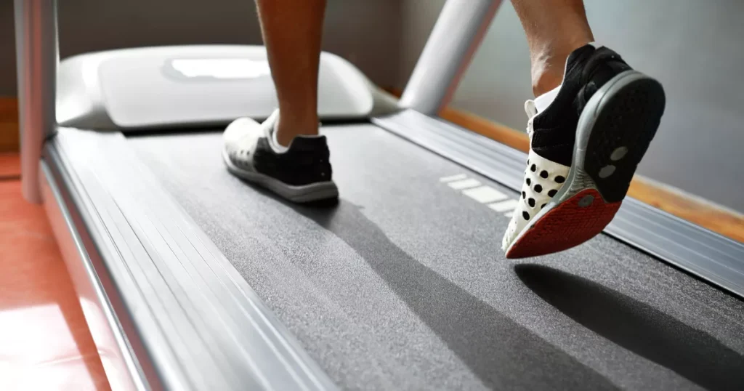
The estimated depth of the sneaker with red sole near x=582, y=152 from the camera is 109 centimeters.
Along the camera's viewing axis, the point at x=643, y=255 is 138 centimeters out.
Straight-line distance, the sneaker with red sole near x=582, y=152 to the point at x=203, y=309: 46 centimeters.
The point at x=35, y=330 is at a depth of 134 centimeters.
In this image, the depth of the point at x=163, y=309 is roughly 111 centimeters.
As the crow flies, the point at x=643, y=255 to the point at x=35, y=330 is 85 centimeters.
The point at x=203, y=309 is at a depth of 111 centimeters.
